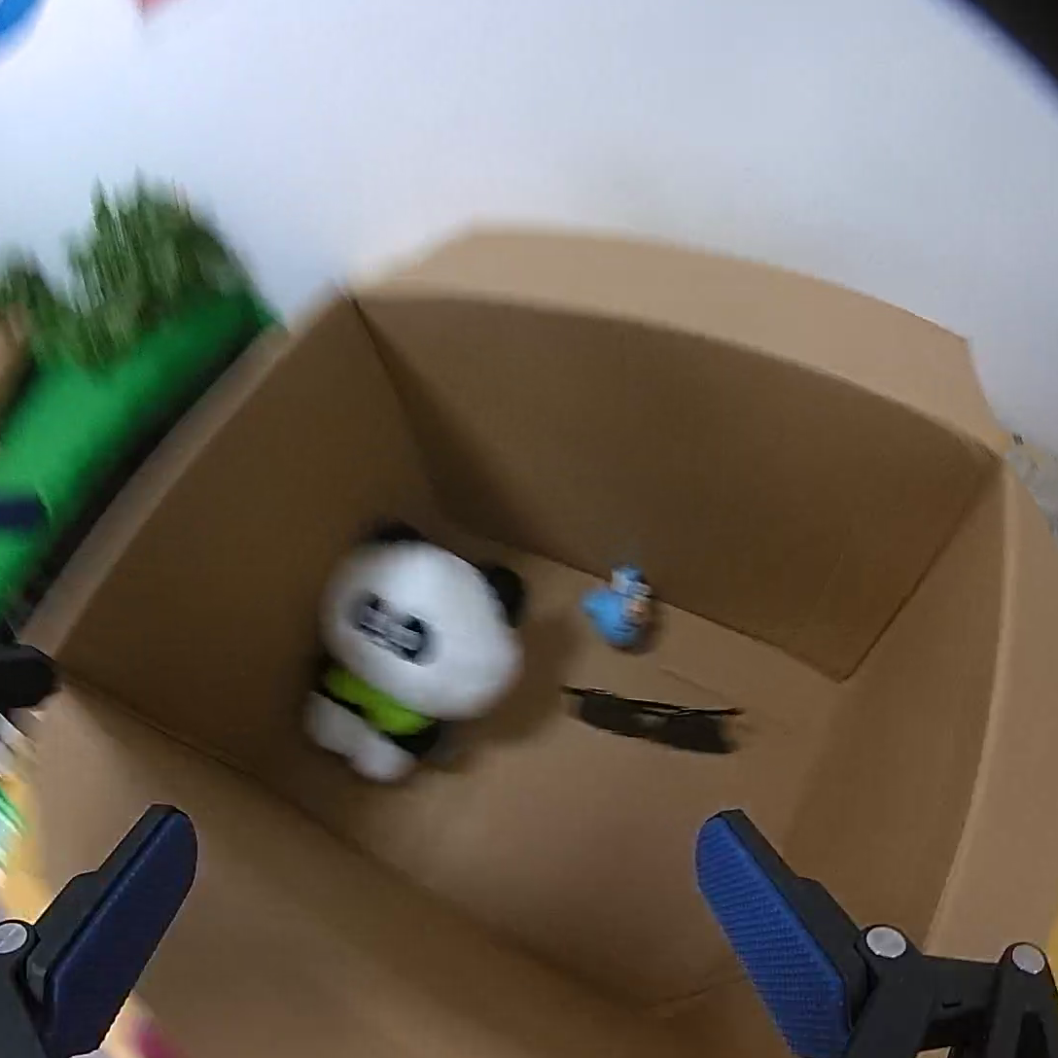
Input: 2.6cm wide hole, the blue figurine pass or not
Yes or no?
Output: no
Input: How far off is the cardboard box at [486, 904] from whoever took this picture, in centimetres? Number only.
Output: 44.0
